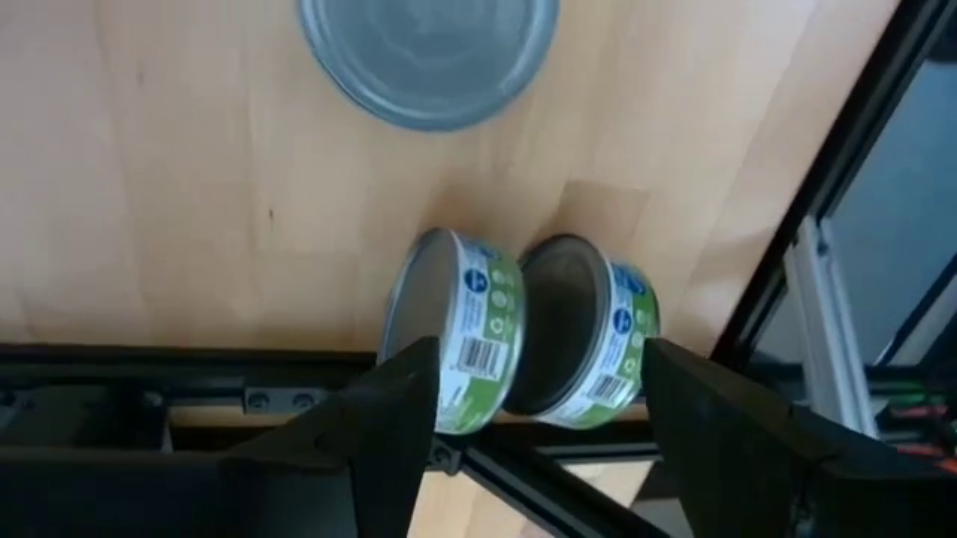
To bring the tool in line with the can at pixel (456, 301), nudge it left.
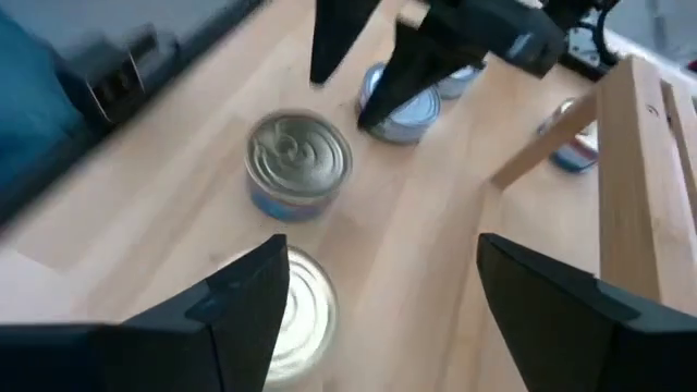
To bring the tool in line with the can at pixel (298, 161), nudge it left.
